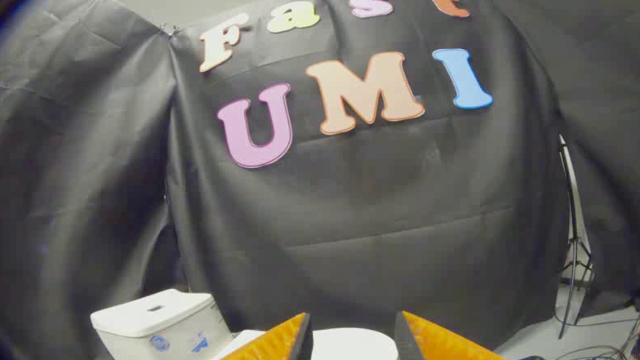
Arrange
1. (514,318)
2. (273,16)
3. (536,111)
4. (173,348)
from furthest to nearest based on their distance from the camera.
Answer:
1. (273,16)
2. (536,111)
3. (514,318)
4. (173,348)

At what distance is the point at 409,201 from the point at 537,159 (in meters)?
0.51

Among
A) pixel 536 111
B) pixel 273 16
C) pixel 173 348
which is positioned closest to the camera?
pixel 173 348

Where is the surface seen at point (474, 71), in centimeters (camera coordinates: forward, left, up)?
(77.5, -55.2, 48.2)

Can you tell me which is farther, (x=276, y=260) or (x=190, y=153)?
(x=190, y=153)

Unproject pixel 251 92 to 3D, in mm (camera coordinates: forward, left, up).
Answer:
(936, 269, 383)

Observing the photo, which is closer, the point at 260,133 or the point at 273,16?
the point at 260,133

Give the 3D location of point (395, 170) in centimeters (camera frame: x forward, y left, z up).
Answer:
(75.3, -22.1, 3.5)

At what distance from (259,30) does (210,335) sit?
4.455 ft

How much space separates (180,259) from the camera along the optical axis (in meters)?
0.77

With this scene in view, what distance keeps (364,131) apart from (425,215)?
0.35 metres

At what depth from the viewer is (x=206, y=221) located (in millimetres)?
842

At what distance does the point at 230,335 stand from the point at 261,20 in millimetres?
1472

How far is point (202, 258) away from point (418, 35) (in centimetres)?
124.6

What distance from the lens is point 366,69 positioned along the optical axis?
85.6cm

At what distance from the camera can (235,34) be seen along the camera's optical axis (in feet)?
3.49

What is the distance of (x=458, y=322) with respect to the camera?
2.005ft

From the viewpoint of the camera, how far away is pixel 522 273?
60.2 cm

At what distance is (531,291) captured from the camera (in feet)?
1.96

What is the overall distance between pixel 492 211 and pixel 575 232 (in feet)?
1.54

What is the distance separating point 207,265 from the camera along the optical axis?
78.9 cm

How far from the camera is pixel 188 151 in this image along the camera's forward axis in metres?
0.92
